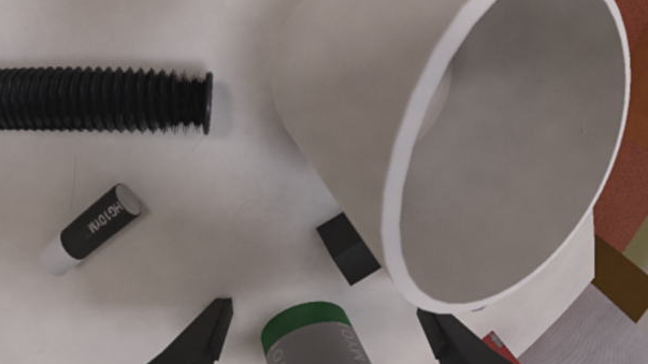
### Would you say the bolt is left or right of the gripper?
left

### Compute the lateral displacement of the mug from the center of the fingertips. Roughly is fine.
right 2 inches

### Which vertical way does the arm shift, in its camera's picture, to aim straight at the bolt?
up

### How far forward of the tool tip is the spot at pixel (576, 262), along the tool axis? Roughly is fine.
5 inches

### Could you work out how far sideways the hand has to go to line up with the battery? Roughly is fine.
left 3 inches

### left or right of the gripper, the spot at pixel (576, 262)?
right

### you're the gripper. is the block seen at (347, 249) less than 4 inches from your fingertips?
yes

